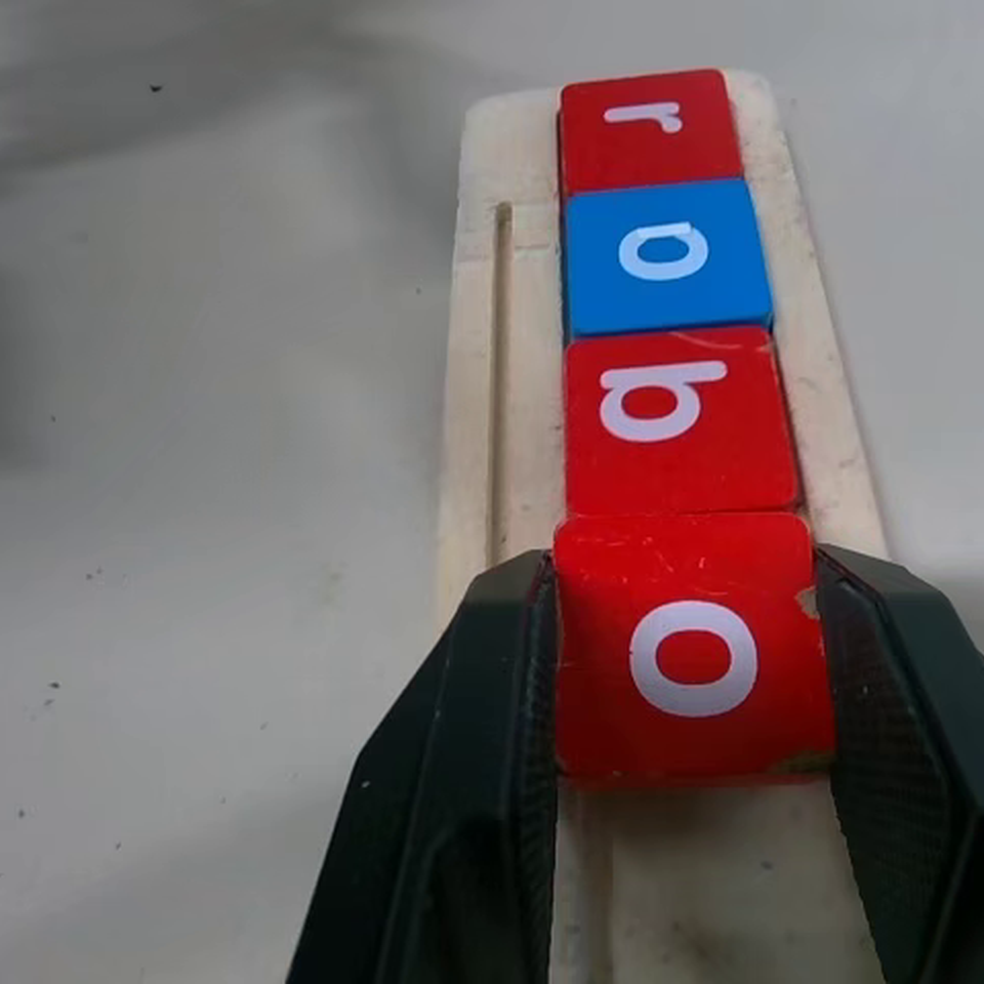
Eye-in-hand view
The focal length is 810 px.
To pick up the blue block, how wide is it across, in millimetres?

31 mm

